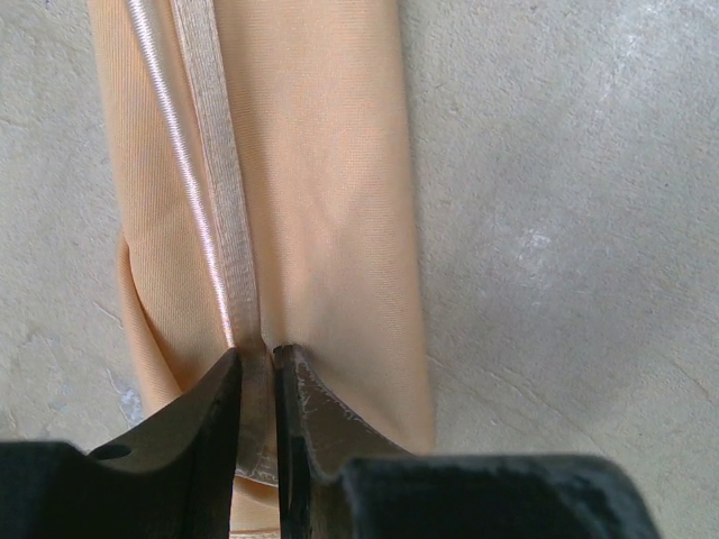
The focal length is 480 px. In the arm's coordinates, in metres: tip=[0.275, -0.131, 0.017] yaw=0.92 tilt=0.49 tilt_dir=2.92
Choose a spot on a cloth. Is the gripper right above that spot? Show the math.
Cloth: at (312, 58)
Spot straight below the gripper: (266, 355)
Offset right in the picture ≈ 0.011 m
Offset up in the picture ≈ 0.084 m
Picture right, in the arm's axes = (cos(yaw), sin(yaw)) = (cos(0.92), sin(0.92)) = (0.606, 0.796)
Picture up, in the arm's axes = (-sin(yaw), cos(yaw)) = (-0.796, 0.606)
Move = offset right × picture right + offset up × picture up = 0.011 × (0.606, 0.796) + 0.084 × (-0.796, 0.606) = (-0.060, 0.060) m
New position = tip + move = (0.275, -0.131) + (-0.060, 0.060) = (0.215, -0.071) m
Length of the move = √((-0.060)² + 0.060²) = 0.085 m
Lined up (within 0.02 m)? 0.085 ≥ 0.02, so no
